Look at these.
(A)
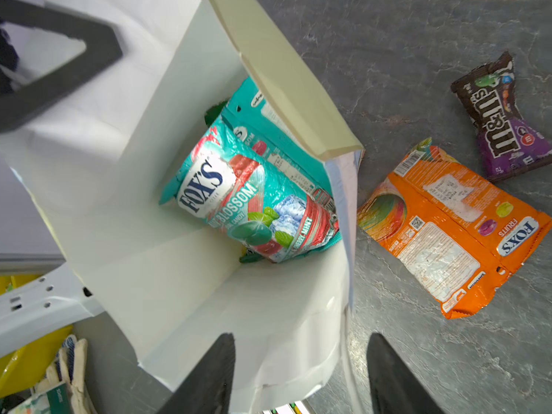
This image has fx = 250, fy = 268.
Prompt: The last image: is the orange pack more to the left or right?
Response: right

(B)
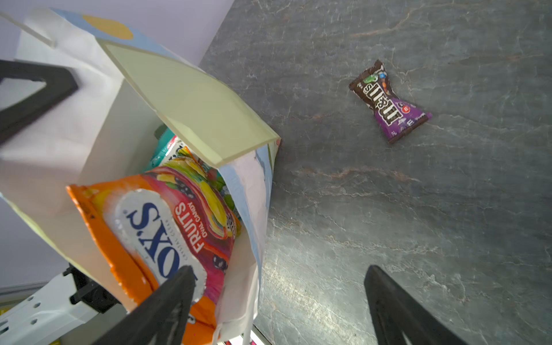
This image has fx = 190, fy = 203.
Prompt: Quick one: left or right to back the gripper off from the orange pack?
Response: right

